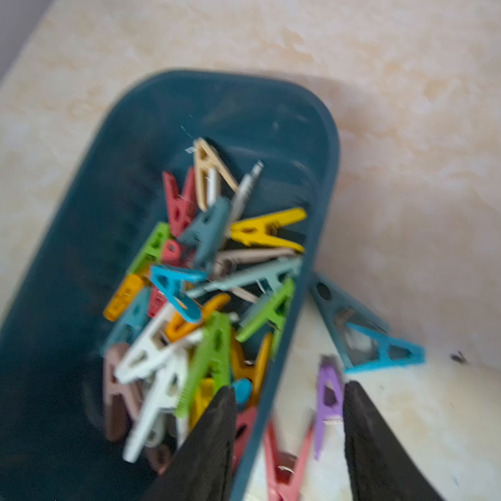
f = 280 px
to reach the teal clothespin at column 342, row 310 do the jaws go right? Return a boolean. True
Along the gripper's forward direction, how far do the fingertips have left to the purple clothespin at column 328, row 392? 0.055 m.
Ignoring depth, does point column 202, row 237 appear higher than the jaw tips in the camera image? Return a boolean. True.
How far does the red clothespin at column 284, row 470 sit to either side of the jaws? 0.006 m to the left.
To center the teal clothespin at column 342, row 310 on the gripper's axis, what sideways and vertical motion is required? 0.031 m to the right, then 0.028 m down.
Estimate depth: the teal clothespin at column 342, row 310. 0.181 m.
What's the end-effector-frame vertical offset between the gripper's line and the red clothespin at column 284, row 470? 0.100 m down.
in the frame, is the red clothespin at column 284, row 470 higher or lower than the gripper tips Lower.
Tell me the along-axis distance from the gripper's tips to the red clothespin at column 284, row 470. 0.032 m.
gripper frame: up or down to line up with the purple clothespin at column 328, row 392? Down.
